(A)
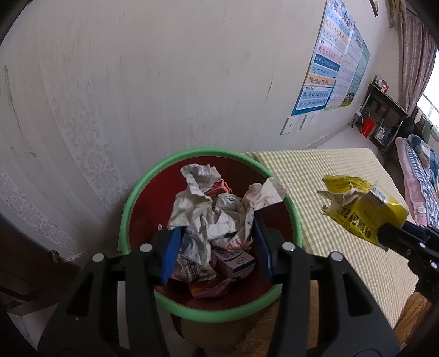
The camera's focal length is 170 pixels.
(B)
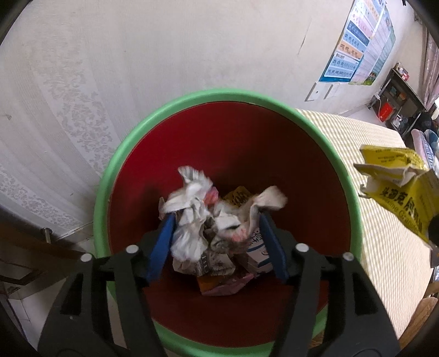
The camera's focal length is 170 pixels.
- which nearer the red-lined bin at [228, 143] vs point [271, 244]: point [271, 244]
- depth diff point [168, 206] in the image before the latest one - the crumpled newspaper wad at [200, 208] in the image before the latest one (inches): 8.4
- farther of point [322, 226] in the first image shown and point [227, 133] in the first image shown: point [227, 133] in the first image shown
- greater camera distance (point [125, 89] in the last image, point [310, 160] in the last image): point [125, 89] in the last image
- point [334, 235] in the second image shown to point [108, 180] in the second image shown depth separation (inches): 0.9
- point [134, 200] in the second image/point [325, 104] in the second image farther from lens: point [325, 104] in the second image
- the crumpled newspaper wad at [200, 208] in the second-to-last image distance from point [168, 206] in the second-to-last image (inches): 9.1
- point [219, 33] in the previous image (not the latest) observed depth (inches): 9.5
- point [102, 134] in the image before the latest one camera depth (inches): 10.3
